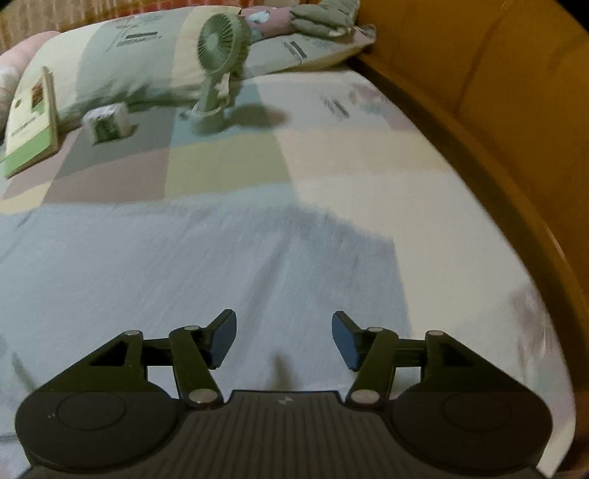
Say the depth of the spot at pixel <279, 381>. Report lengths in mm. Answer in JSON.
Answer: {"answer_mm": 215}
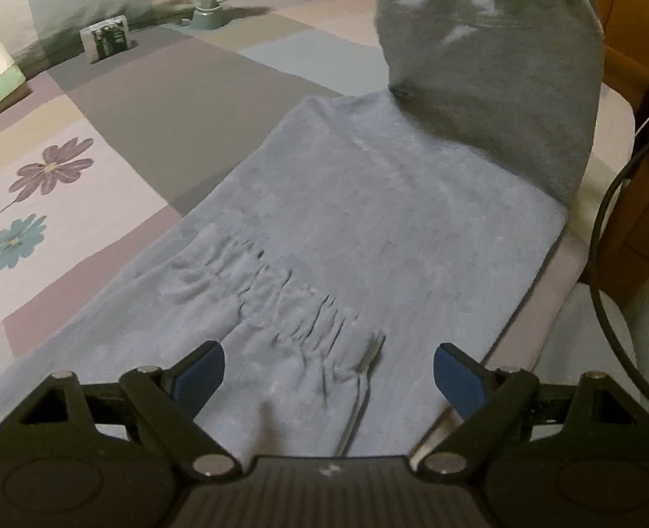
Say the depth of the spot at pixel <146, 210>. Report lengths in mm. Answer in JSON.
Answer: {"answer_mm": 300}
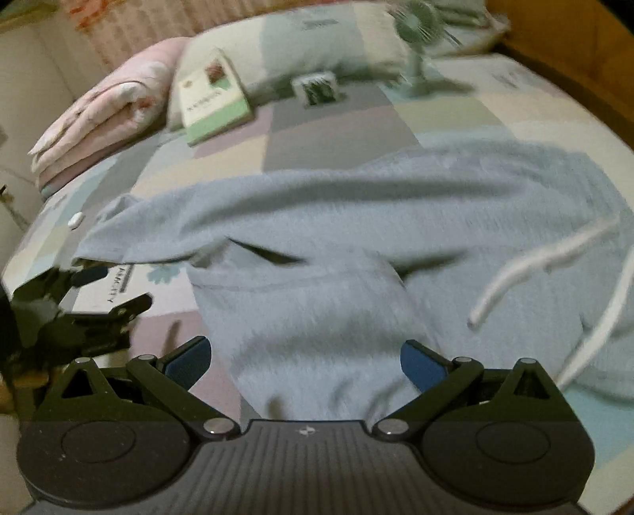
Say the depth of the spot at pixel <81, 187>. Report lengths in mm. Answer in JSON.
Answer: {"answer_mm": 761}
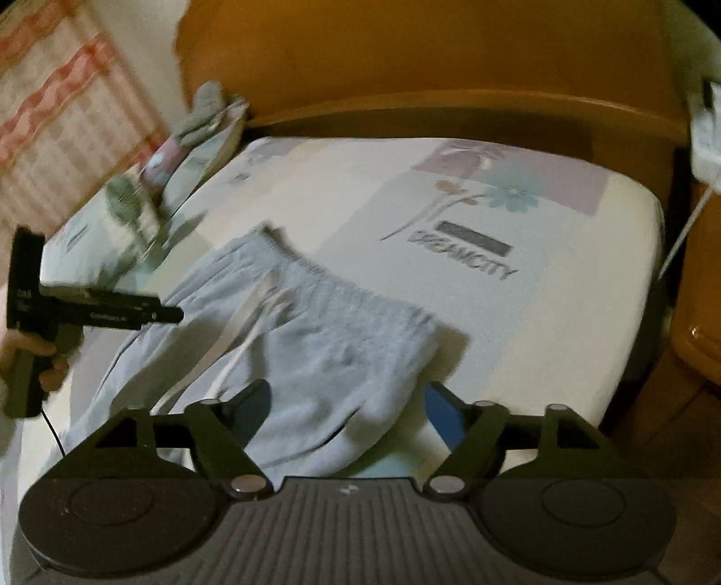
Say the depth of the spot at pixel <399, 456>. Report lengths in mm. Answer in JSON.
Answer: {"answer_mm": 186}
